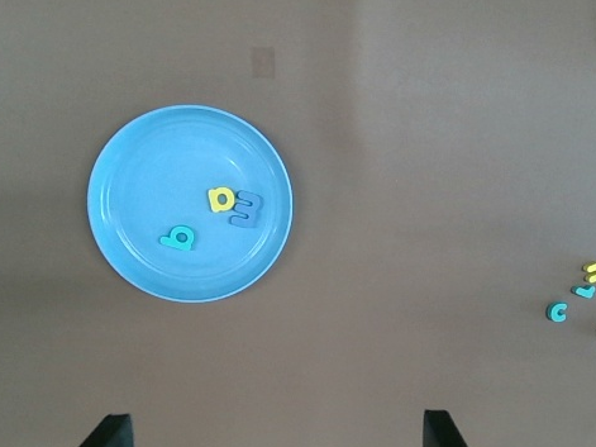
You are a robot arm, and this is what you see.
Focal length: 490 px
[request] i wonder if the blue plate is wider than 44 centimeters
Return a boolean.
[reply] false
